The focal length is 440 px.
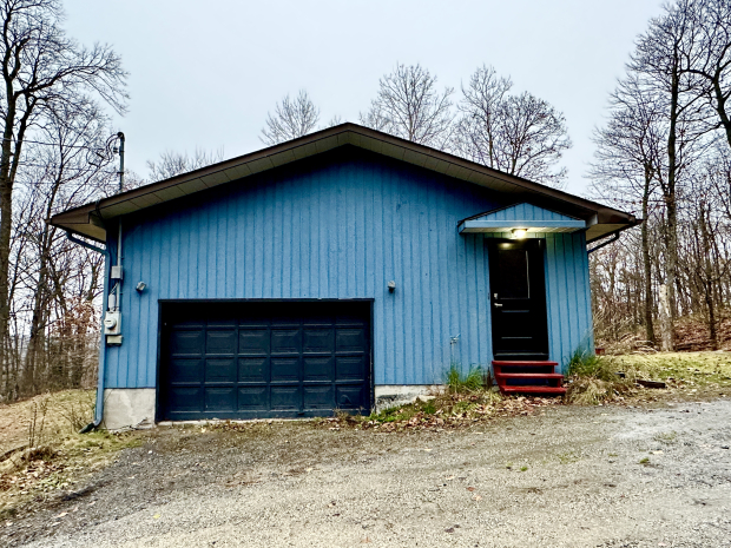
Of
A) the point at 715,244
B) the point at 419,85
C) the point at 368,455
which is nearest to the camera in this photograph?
the point at 368,455

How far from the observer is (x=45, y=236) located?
12.9m

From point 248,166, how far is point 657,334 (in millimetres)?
14295

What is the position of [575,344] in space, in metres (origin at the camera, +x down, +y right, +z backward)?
(1.08, 3.21, -6.70)

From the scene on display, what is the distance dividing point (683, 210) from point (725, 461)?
13136 millimetres

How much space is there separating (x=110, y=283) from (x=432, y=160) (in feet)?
17.0

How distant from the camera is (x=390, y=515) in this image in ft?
10.1

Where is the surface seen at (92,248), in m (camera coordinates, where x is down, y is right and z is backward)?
(-0.40, -4.16, -6.68)

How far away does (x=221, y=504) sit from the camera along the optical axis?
3422 mm

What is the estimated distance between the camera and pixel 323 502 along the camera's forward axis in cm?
336

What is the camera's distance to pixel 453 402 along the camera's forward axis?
6.13m

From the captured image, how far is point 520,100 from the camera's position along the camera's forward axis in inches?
626

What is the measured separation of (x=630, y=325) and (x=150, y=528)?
1688 centimetres

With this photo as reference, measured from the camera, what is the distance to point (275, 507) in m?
3.32

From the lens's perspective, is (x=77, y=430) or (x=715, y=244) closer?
(x=77, y=430)

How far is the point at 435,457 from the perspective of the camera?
171 inches

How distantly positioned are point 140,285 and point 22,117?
8.88m

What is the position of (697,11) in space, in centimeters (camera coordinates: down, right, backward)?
(-742, 937, -1238)

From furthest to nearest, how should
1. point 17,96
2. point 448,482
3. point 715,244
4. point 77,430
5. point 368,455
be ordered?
point 715,244 → point 17,96 → point 77,430 → point 368,455 → point 448,482

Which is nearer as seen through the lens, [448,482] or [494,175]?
[448,482]

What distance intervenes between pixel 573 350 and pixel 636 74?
11.4m

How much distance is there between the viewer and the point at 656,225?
1515 cm

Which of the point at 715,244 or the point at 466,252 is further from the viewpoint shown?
the point at 715,244
